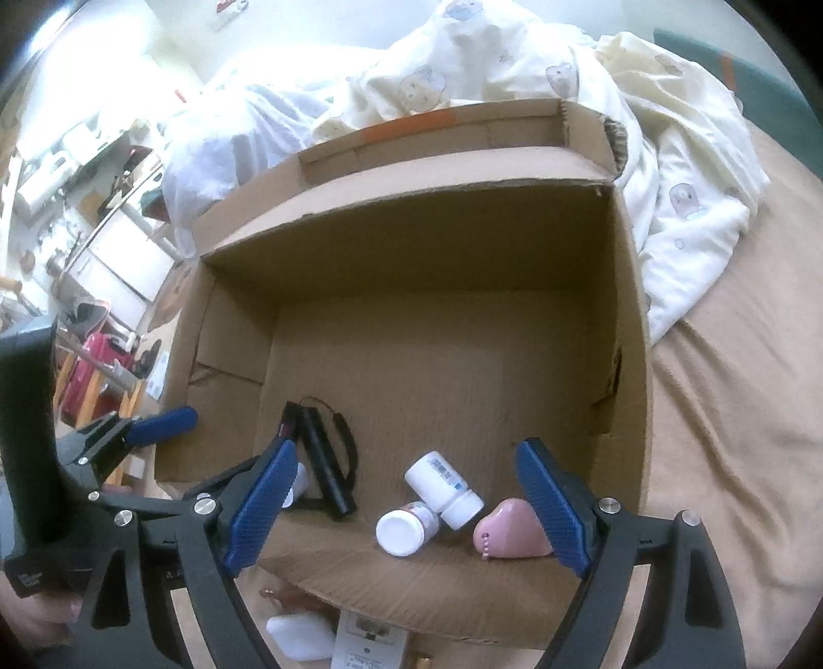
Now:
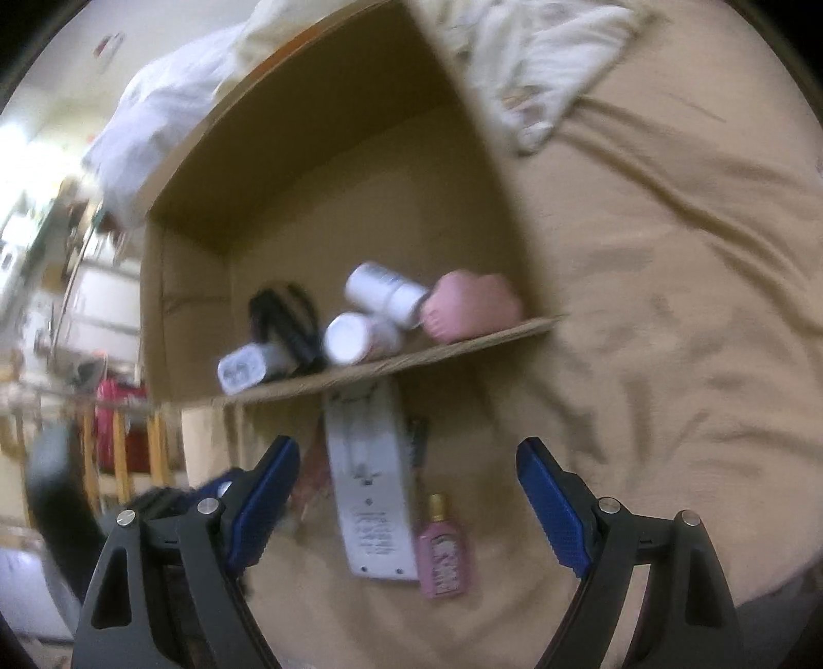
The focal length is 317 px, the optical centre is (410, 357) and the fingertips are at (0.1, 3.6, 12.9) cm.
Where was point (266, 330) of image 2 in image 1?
[296, 444]
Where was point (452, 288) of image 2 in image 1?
[510, 518]
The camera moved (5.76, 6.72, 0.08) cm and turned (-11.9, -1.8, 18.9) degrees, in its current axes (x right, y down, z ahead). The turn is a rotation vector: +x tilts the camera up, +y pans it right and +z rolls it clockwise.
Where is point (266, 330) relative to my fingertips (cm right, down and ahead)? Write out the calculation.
Match in image 1: (296, 444)
Lens distortion: too large to triangulate
Depth: about 24.8 cm
Right of the camera: about -12.2 cm
Down from the camera: about -2.3 cm
From the fingertips = (right, down, depth) - fingertips = (-12.2, -2.3, 24.8) - (0.1, 3.6, 12.9) = (-12.3, -5.9, 11.9) cm
Would closing now pinch that exact spot? no
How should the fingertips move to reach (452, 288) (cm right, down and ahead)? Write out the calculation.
Match in image 1: (510, 518)
Lens distortion: too large to triangulate
Depth: about 16.0 cm
Right of the camera = (x - centre x) * depth / focal length = (452 - 410) * 16.0 / 317 = 2.1 cm
Down from the camera = (y - centre y) * depth / focal length = (288 - 357) * 16.0 / 317 = -3.5 cm
From the fingertips = (right, down, depth) - fingertips = (2.1, -3.5, 16.0) - (0.1, 3.6, 12.9) = (2.0, -7.1, 3.1) cm
Would closing now pinch that exact spot? no
